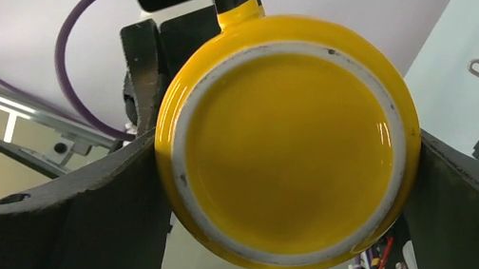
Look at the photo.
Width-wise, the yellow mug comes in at 80 mm.
